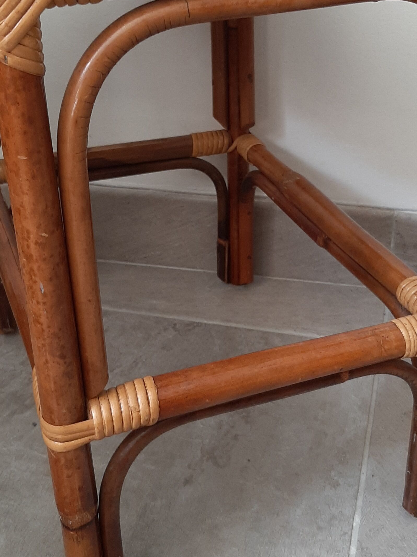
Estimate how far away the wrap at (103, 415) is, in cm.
50.1
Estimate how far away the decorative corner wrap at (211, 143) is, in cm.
90.7
